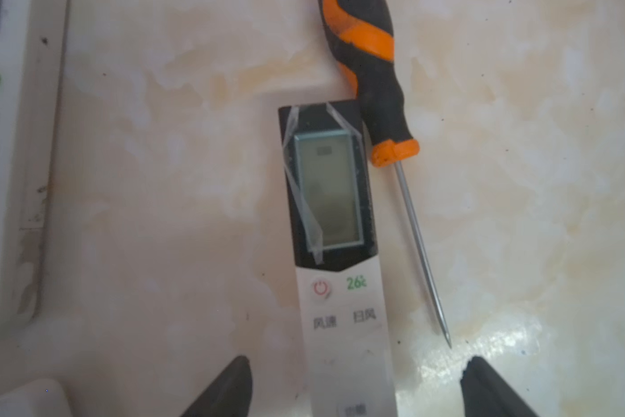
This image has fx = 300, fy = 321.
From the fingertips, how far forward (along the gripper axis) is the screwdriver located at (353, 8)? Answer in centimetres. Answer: 6.5
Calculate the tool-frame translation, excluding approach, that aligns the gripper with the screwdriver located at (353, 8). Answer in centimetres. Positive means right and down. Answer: 0.1, -9.8
